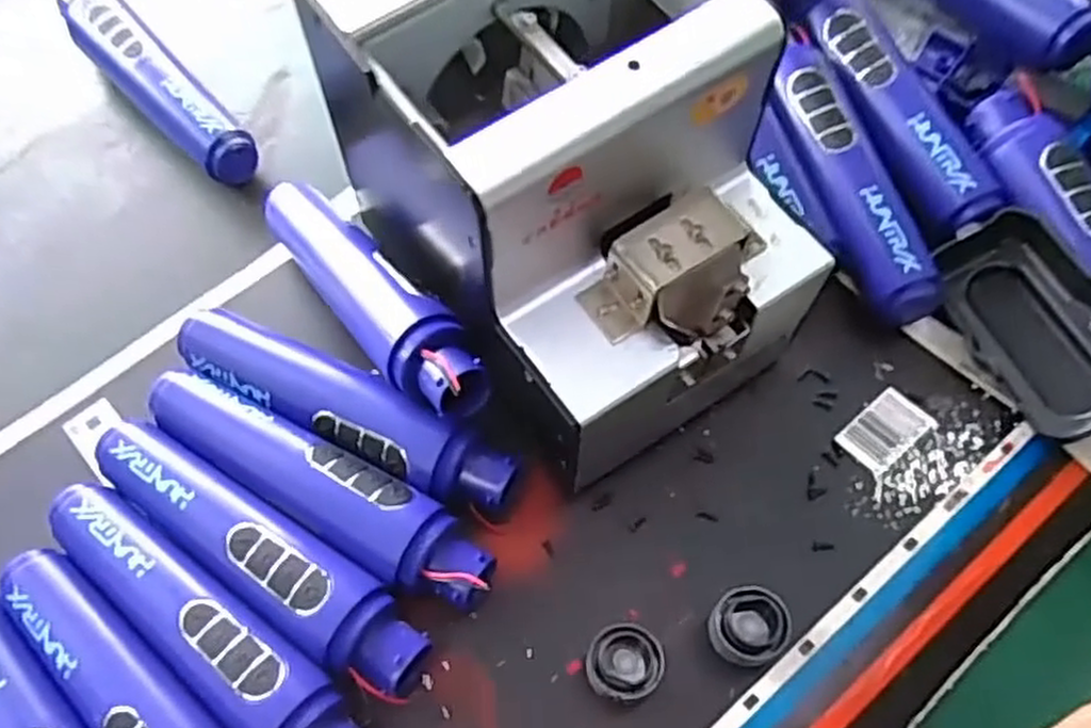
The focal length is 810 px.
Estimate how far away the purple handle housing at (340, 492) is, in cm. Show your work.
Edge pixels: (159, 377), (485, 593)
True size ~ 17.1 cm
Apparent size = sqrt((485 - 159)**2 + (593 - 377)**2) = 391 px
Distance from the camera = focal length * true size / apparent size = 810 * 17.1 / 391 = 35.4 cm
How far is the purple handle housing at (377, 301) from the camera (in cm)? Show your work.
Edge pixels: (268, 194), (481, 407)
True size ~ 13.8 cm
Apparent size = sqrt((481 - 268)**2 + (407 - 194)**2) = 301 px
Distance from the camera = focal length * true size / apparent size = 810 * 13.8 / 301 = 37.1 cm
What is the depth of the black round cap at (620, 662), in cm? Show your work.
Edge pixels: (585, 662), (665, 662)
True size ~ 3.2 cm
Apparent size = 665 - 585 = 80 px
Distance from the camera = focal length * true size / apparent size = 810 * 3.2 / 80 = 32.4 cm
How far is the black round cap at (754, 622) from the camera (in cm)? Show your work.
Edge pixels: (707, 626), (790, 626)
True size ~ 3.4 cm
Apparent size = 790 - 707 = 83 px
Distance from the camera = focal length * true size / apparent size = 810 * 3.4 / 83 = 33.2 cm
